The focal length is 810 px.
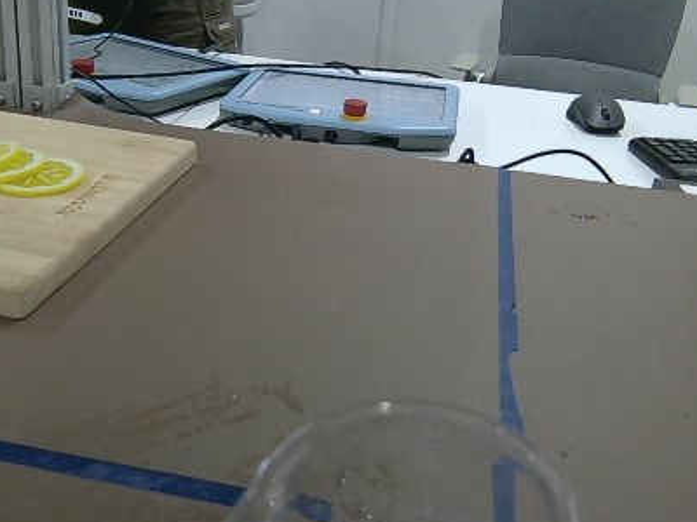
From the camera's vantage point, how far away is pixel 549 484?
0.328m

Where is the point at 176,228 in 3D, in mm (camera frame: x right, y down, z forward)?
(-107, -20, 500)

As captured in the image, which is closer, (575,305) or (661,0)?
(575,305)

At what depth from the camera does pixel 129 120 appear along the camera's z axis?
661mm

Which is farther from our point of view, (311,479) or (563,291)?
(563,291)

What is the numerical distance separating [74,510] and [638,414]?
245 millimetres

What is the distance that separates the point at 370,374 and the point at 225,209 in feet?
0.633

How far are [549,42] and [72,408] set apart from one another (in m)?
1.917

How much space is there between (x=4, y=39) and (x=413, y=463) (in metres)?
0.499

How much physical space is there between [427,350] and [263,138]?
31.4cm

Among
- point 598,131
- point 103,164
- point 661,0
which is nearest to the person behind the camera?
point 103,164

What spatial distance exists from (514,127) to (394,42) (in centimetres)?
148.9

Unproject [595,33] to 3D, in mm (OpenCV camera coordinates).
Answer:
(620, -572, 2001)

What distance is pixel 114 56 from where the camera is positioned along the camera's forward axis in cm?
112.6

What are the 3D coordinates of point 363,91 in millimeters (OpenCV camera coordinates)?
(20, -232, 1086)

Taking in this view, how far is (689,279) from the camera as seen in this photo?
0.504 meters

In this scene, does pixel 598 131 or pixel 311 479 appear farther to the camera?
pixel 598 131

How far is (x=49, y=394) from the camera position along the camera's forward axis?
1.146 feet

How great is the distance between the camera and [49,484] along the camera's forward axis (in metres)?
0.304

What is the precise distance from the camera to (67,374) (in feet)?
1.189

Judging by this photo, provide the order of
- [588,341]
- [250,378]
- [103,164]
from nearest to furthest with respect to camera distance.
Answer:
[250,378]
[588,341]
[103,164]

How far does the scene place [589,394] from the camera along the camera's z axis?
0.387 m

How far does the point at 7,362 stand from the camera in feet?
1.201
